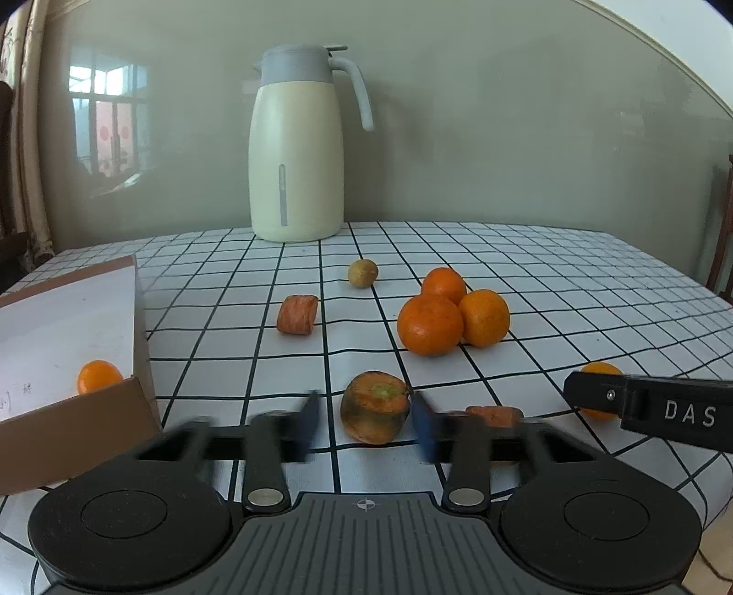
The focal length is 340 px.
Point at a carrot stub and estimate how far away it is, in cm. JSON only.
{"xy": [374, 407], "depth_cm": 13.6}
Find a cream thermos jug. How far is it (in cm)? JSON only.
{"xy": [297, 146], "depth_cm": 37.4}
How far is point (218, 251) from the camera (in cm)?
40.6
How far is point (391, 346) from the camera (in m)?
0.231
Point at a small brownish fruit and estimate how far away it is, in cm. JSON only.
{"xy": [362, 273], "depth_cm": 30.0}
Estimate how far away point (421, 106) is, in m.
0.485
